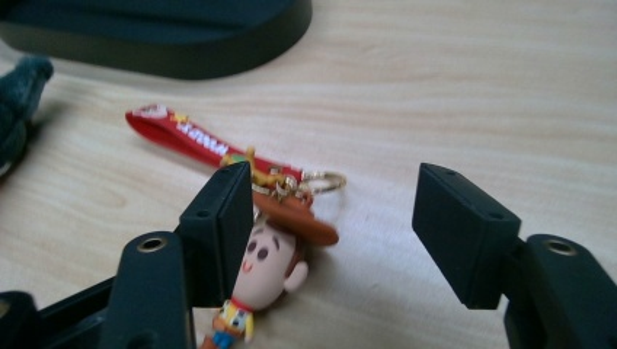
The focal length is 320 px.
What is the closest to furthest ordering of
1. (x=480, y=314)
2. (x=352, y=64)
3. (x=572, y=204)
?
1. (x=480, y=314)
2. (x=572, y=204)
3. (x=352, y=64)

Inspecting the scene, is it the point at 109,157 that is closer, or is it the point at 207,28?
the point at 109,157

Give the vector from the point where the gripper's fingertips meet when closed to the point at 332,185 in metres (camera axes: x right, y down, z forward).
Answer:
(0.004, -0.003, 0.048)

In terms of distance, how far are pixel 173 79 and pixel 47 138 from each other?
3.47 inches

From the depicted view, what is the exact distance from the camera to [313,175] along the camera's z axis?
16.6cm

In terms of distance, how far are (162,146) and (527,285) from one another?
0.182 metres

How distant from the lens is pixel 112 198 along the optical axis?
17.1cm

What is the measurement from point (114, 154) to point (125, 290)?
160mm

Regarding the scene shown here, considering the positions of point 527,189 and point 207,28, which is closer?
point 527,189

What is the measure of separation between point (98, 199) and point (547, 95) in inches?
10.33

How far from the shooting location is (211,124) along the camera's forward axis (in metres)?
0.195

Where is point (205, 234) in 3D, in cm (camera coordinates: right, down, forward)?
(-2.3, 1.3, 7.1)

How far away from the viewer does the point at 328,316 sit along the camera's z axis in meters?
0.129

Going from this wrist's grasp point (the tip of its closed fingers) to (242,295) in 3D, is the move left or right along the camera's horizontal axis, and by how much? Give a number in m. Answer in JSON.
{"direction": "left", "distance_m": 0.033}

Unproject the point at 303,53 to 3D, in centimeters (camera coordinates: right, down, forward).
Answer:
(-0.3, -8.7, 22.5)

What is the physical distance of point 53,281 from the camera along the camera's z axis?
148 millimetres

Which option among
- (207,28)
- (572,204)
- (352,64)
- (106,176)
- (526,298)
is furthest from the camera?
(207,28)

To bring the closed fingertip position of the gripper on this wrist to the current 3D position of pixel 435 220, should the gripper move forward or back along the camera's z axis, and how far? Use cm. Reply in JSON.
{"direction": "back", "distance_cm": 2.1}

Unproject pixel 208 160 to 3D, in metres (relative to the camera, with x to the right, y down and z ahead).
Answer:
(-0.053, -0.008, 0.169)

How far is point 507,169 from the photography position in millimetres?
159

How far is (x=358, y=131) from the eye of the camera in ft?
0.593

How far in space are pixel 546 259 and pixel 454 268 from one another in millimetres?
22

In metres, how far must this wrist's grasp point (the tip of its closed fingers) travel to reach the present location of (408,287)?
0.055

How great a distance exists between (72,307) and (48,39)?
25.3 cm

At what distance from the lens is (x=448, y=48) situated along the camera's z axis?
214mm

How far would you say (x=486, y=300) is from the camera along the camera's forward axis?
0.077 metres

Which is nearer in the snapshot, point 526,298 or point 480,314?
point 526,298
